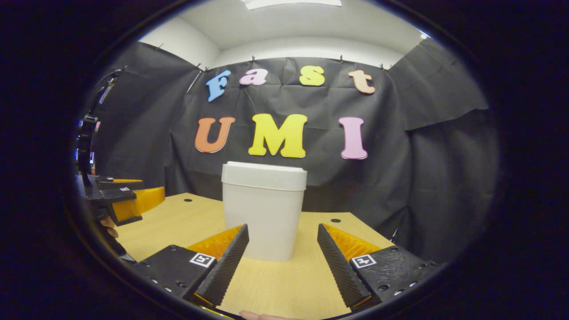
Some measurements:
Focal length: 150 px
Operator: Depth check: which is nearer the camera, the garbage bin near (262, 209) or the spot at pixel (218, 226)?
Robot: the garbage bin near (262, 209)
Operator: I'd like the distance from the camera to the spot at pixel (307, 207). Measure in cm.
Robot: approx. 80.9 cm
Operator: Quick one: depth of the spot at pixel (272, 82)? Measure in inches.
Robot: approx. 35.1 in
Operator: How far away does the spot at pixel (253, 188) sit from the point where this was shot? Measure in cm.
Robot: approx. 28.7 cm
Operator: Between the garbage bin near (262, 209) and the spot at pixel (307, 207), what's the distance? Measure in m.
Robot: approx. 0.580 m
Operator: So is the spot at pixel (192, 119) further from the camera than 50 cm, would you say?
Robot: yep
